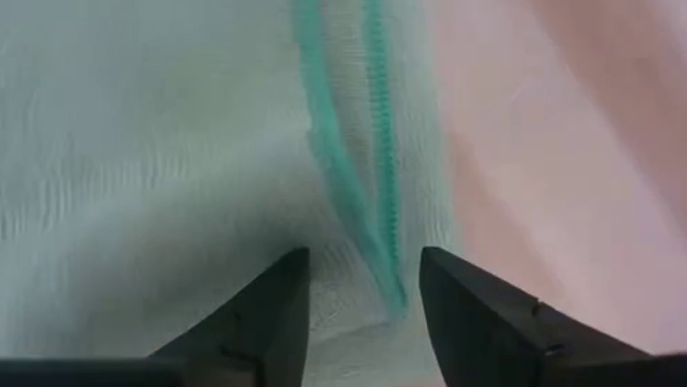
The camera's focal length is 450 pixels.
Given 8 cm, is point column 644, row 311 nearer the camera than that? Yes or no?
no
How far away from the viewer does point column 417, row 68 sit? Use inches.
5.4 in
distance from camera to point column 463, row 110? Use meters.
0.144 m
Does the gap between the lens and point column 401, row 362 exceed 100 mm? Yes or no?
yes
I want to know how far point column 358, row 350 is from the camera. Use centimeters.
13.9 cm
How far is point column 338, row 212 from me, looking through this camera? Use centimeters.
13.5 cm
